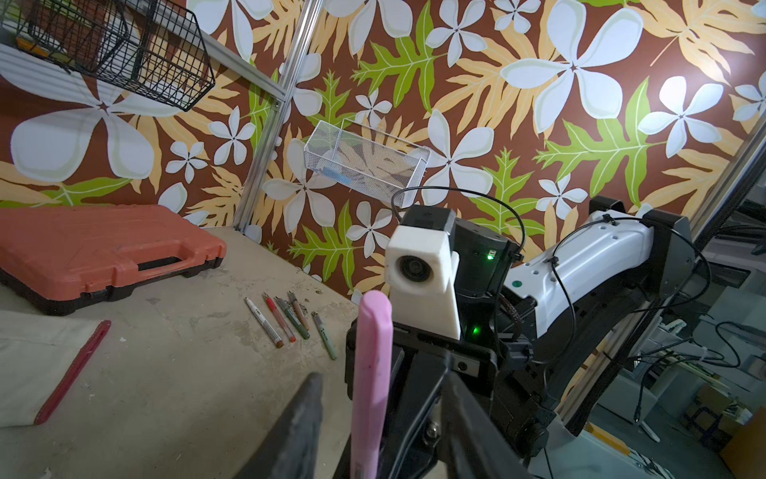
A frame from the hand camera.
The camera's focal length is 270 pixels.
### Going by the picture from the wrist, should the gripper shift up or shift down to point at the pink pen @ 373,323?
up

